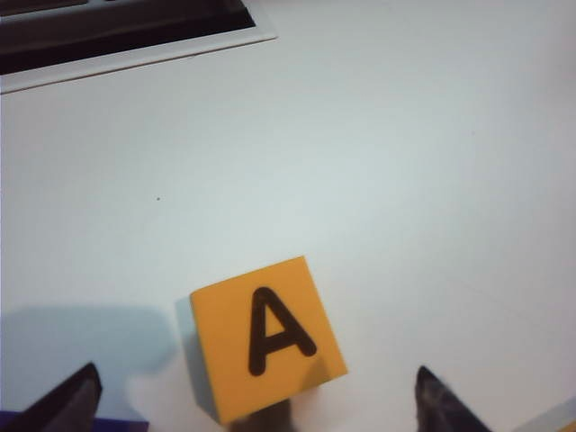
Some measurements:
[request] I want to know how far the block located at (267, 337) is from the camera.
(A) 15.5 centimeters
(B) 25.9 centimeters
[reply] (A)
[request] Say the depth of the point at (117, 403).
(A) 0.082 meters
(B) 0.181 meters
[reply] (B)
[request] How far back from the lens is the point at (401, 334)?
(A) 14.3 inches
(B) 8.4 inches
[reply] (B)
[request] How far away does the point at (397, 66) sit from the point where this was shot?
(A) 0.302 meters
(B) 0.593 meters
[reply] (A)
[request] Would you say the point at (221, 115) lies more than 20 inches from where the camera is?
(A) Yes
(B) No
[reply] (B)
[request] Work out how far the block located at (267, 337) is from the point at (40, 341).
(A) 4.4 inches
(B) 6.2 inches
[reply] (A)
